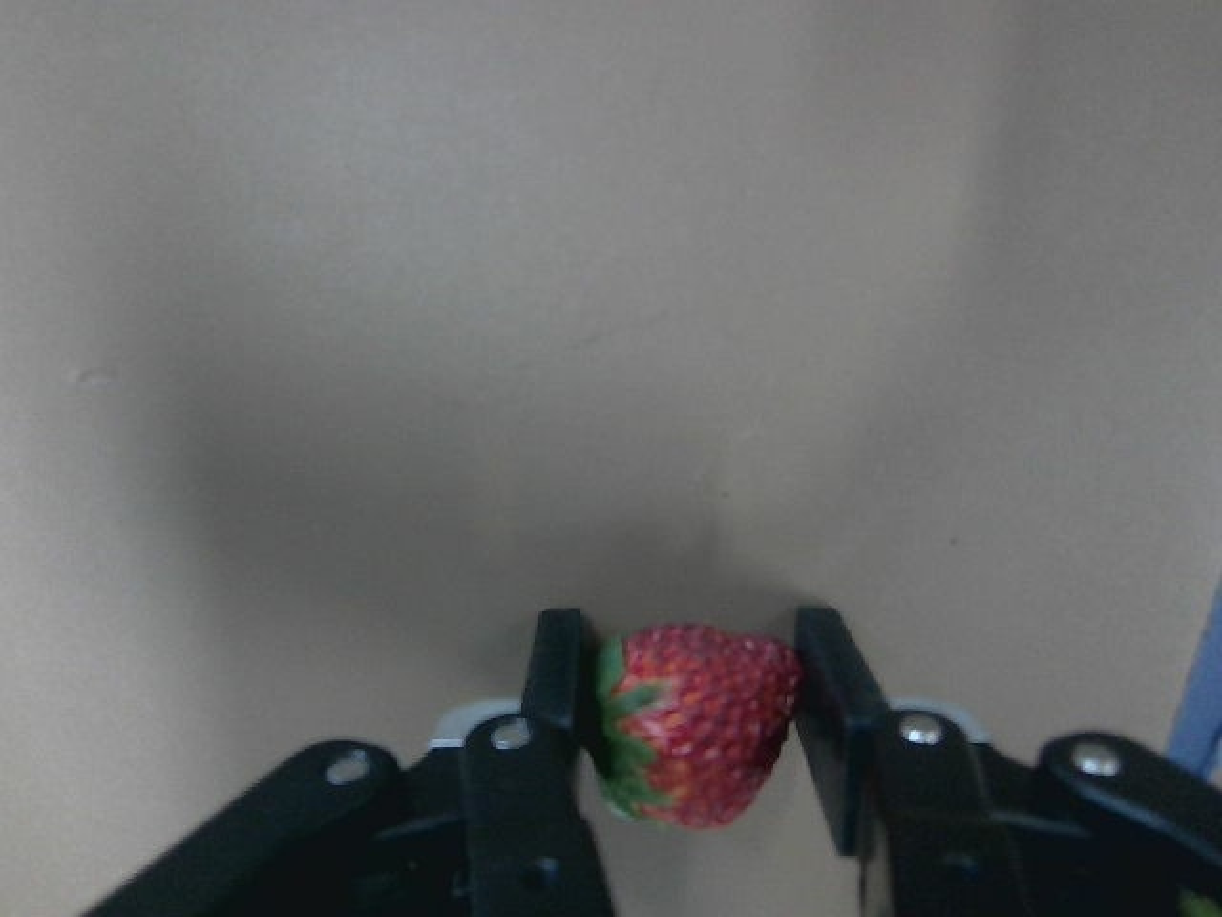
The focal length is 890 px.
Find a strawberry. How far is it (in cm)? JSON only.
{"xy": [697, 698], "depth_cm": 12.9}
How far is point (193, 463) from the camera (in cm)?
14.5
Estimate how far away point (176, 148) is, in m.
0.13
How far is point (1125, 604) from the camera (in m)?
0.15
